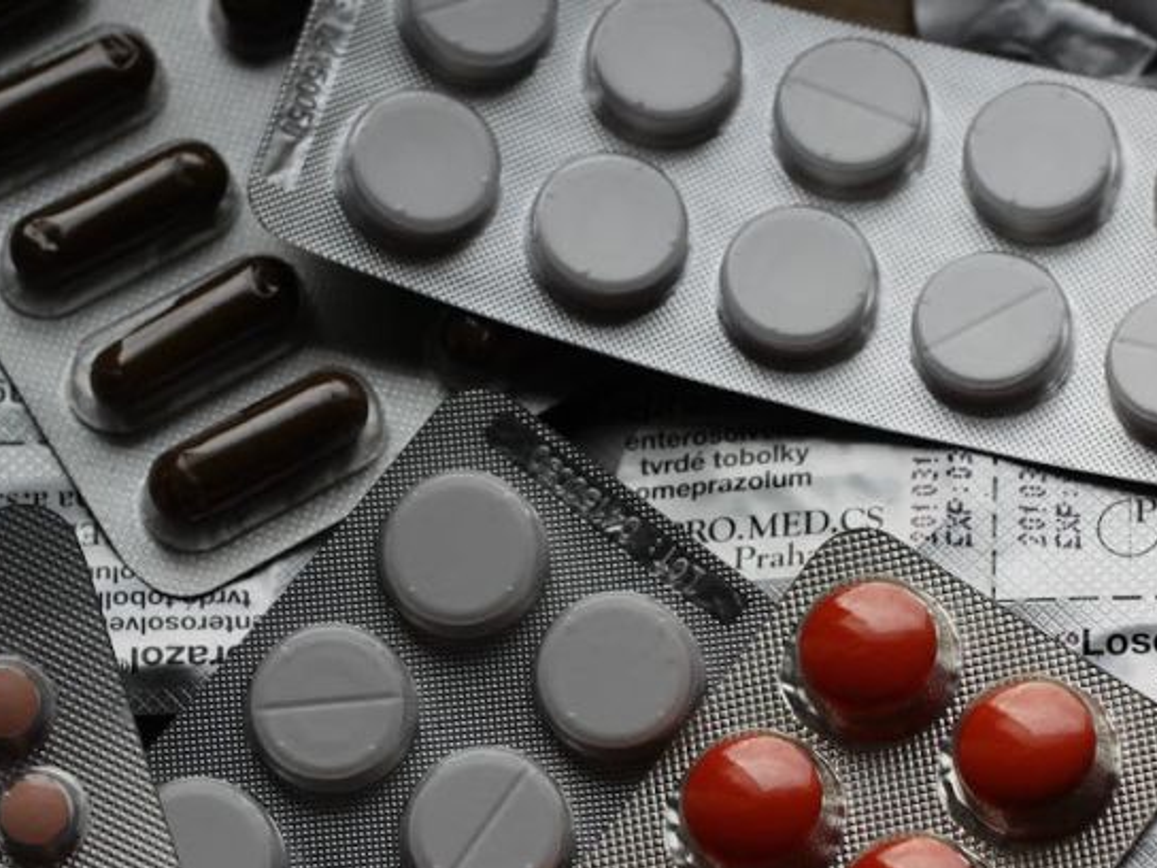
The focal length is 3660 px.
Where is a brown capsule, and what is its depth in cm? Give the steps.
Location: (260, 458)
Endpoints: (147, 522), (371, 394)
Span in pixels = sqrt((371 - 147)^2 + (522 - 394)^2) = 258 px
Real span ≈ 2.0 cm
Distance = focal length * real span / span in pixels = 3660 * 2.0 / 258 = 28.4 cm
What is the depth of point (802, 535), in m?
0.282
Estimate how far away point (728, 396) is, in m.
0.285
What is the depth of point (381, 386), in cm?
28.6
